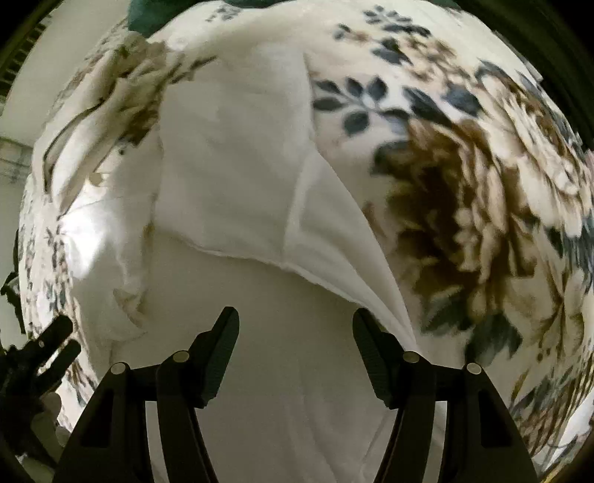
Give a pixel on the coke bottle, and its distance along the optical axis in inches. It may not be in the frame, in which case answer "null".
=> null
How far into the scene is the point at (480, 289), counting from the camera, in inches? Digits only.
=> 11.8
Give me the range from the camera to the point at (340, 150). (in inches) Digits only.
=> 14.8
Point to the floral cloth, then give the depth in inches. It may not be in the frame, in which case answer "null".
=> (463, 178), 12.4 inches
